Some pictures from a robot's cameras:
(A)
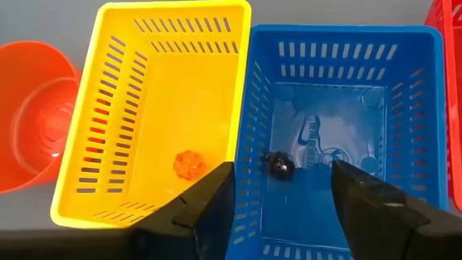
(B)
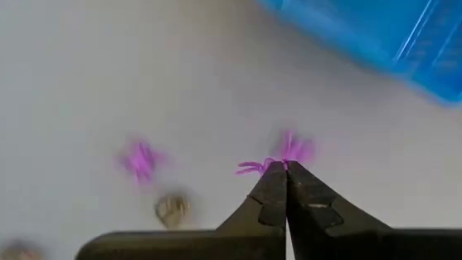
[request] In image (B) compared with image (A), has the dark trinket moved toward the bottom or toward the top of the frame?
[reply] toward the bottom
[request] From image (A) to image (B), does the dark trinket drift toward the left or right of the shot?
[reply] left
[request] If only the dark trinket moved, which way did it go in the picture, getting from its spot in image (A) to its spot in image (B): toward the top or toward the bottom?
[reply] toward the bottom
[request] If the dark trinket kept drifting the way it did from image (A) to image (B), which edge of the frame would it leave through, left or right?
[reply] left
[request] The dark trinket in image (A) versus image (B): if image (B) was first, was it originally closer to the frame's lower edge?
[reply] yes
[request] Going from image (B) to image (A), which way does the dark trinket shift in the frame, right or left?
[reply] right
